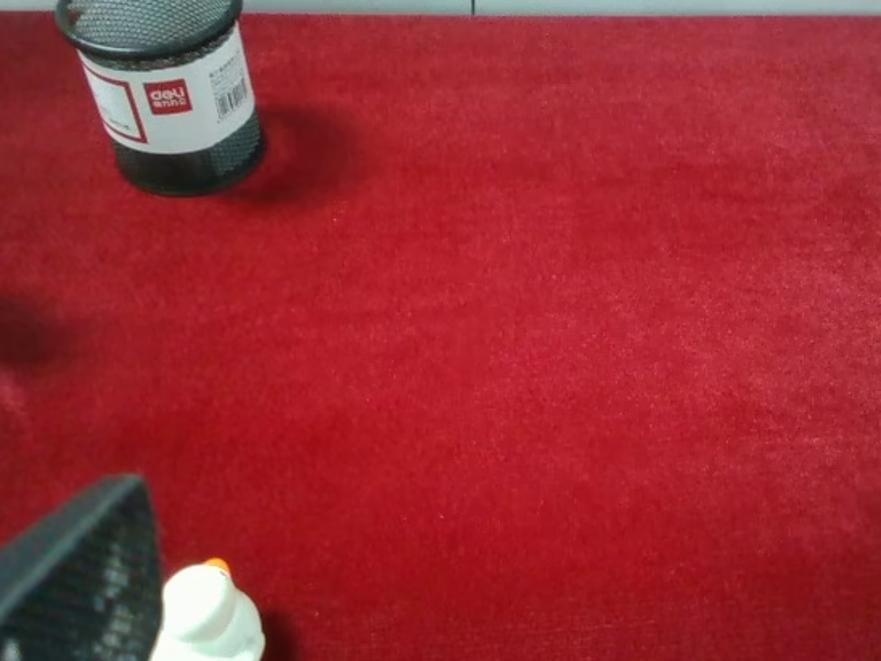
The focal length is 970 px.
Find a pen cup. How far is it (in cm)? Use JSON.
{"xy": [159, 76], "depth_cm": 48.3}
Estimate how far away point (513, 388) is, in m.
0.453
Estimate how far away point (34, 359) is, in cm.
46.3
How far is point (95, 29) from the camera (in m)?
0.500
